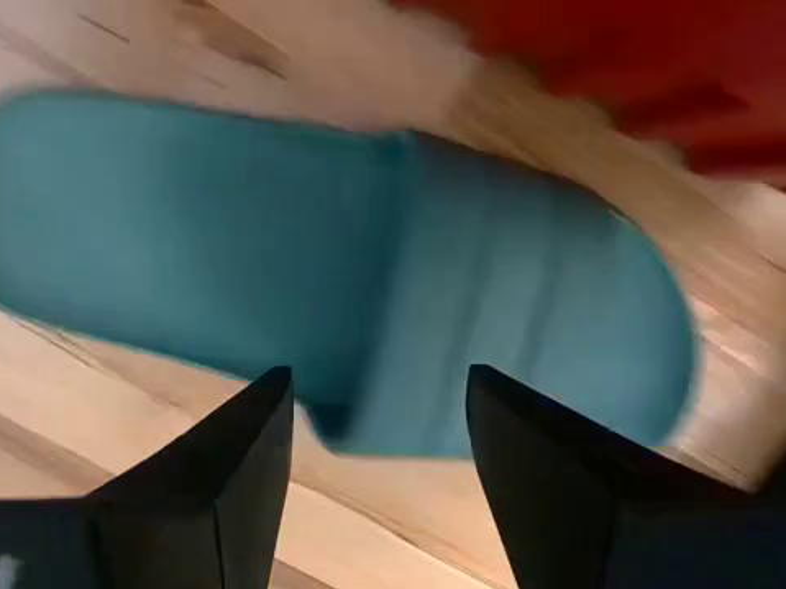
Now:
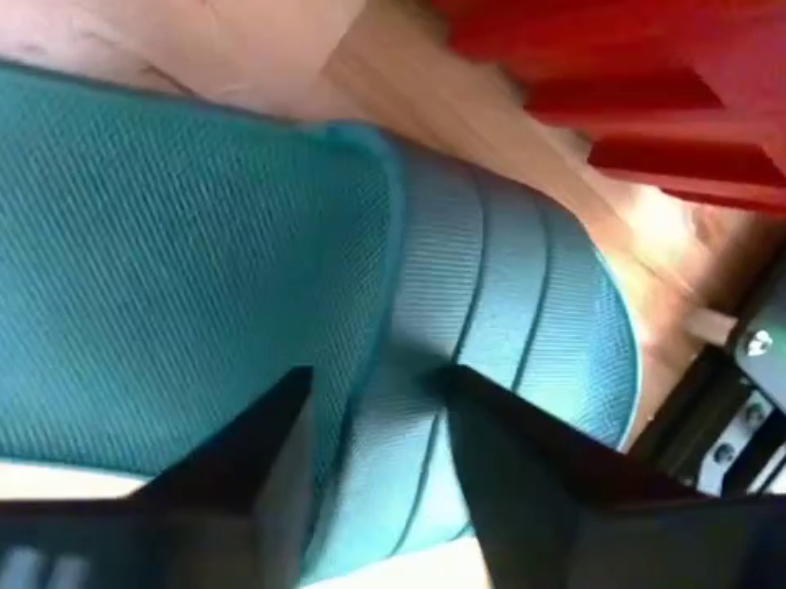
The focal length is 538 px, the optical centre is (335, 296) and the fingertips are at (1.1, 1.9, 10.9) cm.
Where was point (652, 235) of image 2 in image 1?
[775, 233]
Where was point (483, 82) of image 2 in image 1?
[579, 114]
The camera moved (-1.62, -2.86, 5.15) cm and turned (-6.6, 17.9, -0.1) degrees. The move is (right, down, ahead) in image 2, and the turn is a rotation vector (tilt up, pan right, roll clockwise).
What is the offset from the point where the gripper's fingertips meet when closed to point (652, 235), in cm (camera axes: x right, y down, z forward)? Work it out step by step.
Same point in image 1: (775, 233)
Lens distortion: small
With the camera's turn undone = (775, 233) rotated by (6.6, -17.9, 0.1) degrees = (551, 186)
Shift in x = 551 - 652 = -101 px
Pixels from centre = 551 - 335 = 216 px
Depth = (focal length × move right - pixels from centre × move ahead) / shift = (538 × (-1.62) - 216 × 5.15) / (-101) = (-871.56 - 1112.4) / (-101) = -1983.96 / (-101) = 19.6 cm
Right of the camera = (x - centre x) × depth / focal length = (652 - 335) × 19.6 / 538 = 11.5 cm
Down from the camera = (y - centre y) × depth / focal length = (235 - 296) × 19.6 / 538 = -2.2 cm
Offset = (right, down, depth) - fingertips = (11.5, -2.2, 19.6) - (1.1, 1.9, 10.9) = (10.4, -4.1, 8.7) cm
If I closed now, would that point be between the fingertips? no
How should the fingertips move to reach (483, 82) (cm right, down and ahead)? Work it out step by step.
Same point in image 1: (579, 114)
Lens distortion: small
With the camera's turn undone = (579, 114) rotated by (6.6, -17.9, 0.1) degrees = (403, 61)
Shift in x = 403 - 483 = -80 px
Pixels from centre = 403 - 335 = 68 px
Depth = (focal length × move right - pixels from centre × move ahead) / shift = (538 × (-1.62) - 68 × 5.15) / (-80) = (-871.56 - 350.2) / (-80) = -1221.76 / (-80) = 15.3 cm
Right of the camera = (x - centre x) × depth / focal length = (483 - 335) × 15.3 / 538 = 4.2 cm
Down from the camera = (y - centre y) × depth / focal length = (82 - 296) × 15.3 / 538 = -6.1 cm
Offset = (right, down, depth) - fingertips = (4.2, -6.1, 15.3) - (1.1, 1.9, 10.9) = (3.1, -8.0, 4.4) cm
If I closed now, would that point be between the fingertips? no
